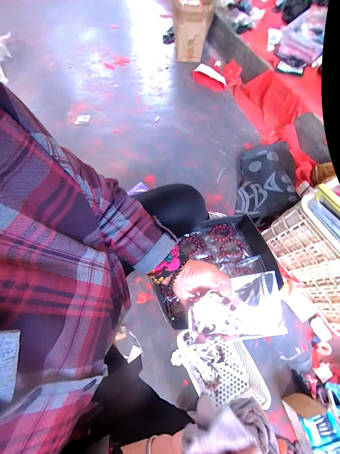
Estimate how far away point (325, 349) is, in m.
0.684
